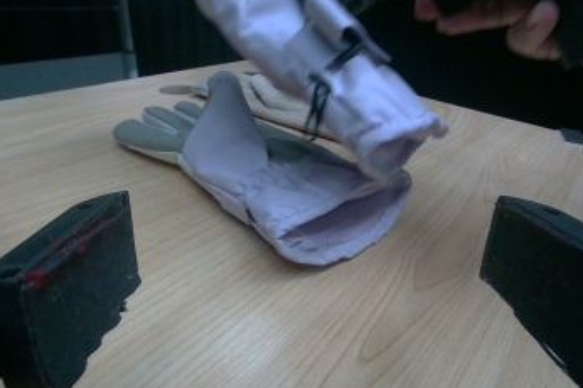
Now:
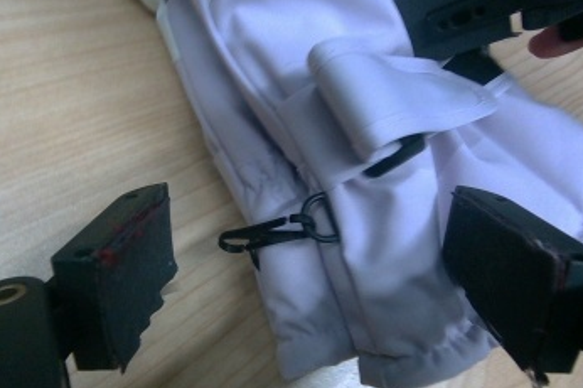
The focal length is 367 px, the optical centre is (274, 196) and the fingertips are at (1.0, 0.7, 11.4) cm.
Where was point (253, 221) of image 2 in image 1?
[252, 206]
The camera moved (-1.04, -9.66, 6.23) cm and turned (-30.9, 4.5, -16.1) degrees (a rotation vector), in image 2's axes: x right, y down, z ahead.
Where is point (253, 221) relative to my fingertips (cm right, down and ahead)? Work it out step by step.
Match in image 1: (252, 206)
Lens distortion: small
Corrected for the turn = (252, 206) rotated by (30.9, -4.5, 16.1) degrees = (246, -21)
Disparity in y = -21 − 221 = -242 px
Pixels from centre = -21 − 196 = -217 px
Depth = (focal length × move down − pixels from centre × move ahead) ÷ disparity = (367 × (-9.66) − (-217) × 6.23) ÷ (-242) = (-3545.22 − (-1351.91)) ÷ (-242) = -2193.31 ÷ (-242) = 9.1 cm
Right of the camera = (x − centre x) × depth ÷ focal length = (253 − 274) × 9.1 ÷ 367 = -0.5 cm
Down from the camera = (y − centre y) × depth ÷ focal length = (221 − 196) × 9.1 ÷ 367 = 0.6 cm
From the fingertips = (right, down, depth) − fingertips = (-0.5, 0.6, 9.1) − (1.0, 0.7, 11.4) = (-1.5, -0.1, -2.3) cm
Between the fingers? yes
